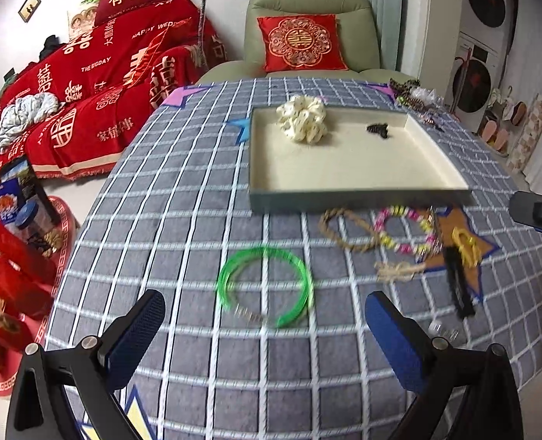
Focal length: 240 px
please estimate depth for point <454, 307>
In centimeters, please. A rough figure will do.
17 cm
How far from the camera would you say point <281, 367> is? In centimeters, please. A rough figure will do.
16 cm
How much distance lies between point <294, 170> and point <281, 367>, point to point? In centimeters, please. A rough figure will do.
22 cm
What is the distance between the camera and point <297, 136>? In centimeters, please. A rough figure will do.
32 cm
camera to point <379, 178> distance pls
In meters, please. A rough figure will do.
0.28 m
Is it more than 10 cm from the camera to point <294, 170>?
yep
